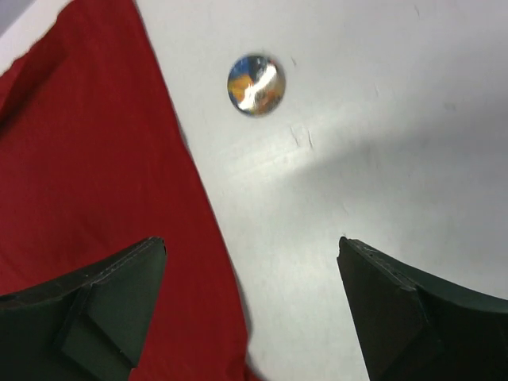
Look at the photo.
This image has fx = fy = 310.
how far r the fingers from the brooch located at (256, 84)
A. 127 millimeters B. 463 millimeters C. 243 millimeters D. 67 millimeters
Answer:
A.
